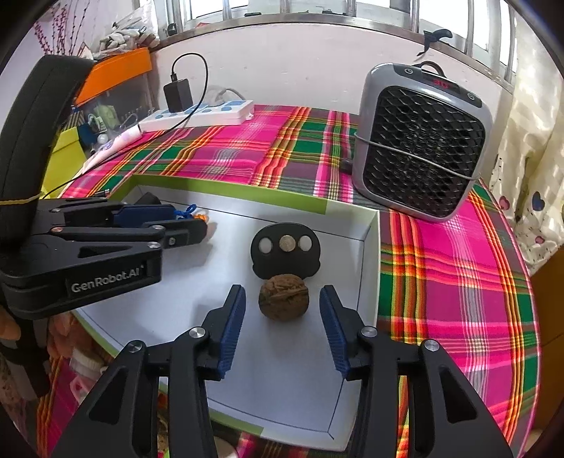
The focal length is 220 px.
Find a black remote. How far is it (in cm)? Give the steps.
Pixel: (286, 252)
Opposite edges: (250, 251), (320, 250)
Size in the image = √((320 - 250)² + (251 - 250)²) = 70 px
Physical size ≈ 4.6 cm
Depth = focal length × physical size / size in the image = 220 × 4.6 / 70 = 14.5 cm
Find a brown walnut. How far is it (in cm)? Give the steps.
Pixel: (284, 297)
Opposite edges: (258, 298), (309, 298)
Size in the image = 309 - 258 = 51 px
Physical size ≈ 2.9 cm
Depth = focal length × physical size / size in the image = 220 × 2.9 / 51 = 12.5 cm
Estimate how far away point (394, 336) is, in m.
0.115
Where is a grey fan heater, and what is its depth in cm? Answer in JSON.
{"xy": [421, 148], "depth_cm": 12.9}
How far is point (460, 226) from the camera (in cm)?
17.5
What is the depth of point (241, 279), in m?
0.147
